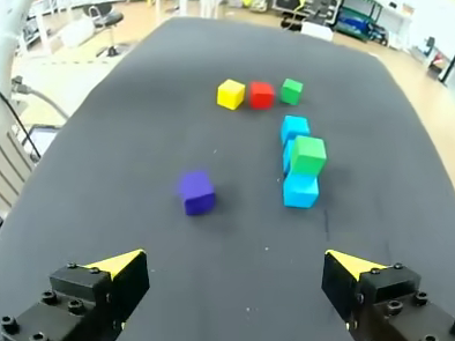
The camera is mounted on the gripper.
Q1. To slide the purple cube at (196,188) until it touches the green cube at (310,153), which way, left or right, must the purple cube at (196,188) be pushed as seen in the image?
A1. Right.

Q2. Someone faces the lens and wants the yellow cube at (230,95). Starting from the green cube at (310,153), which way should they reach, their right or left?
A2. Right.

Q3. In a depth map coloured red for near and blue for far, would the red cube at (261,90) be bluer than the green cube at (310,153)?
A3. Yes.

